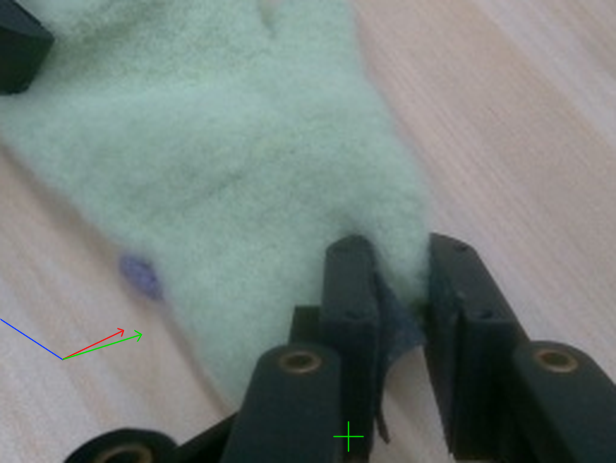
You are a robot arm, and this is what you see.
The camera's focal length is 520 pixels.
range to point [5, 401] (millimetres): 115
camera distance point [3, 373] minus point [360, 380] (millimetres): 49
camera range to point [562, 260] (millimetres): 121
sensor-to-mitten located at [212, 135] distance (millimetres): 98
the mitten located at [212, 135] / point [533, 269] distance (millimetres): 79
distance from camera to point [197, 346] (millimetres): 102
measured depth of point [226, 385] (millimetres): 95
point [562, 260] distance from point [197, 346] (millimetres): 86
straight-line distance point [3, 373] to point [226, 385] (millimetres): 56
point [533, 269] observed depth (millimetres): 120
